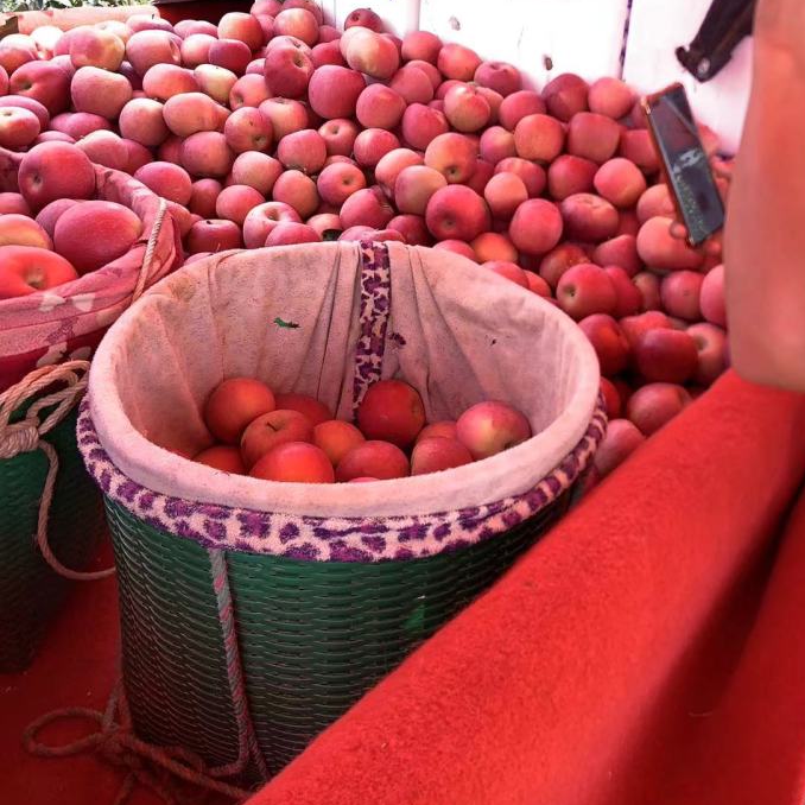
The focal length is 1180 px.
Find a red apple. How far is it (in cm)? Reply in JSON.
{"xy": [95, 234], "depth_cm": 107.8}
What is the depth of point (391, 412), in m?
1.063
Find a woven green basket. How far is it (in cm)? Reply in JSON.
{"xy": [278, 632], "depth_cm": 85.0}
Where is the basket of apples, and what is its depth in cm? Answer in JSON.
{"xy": [322, 475], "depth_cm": 93.1}
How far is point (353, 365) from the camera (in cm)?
111.9
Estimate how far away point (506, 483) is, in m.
0.815
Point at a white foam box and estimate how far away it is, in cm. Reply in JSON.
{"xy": [531, 18], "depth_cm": 158.7}
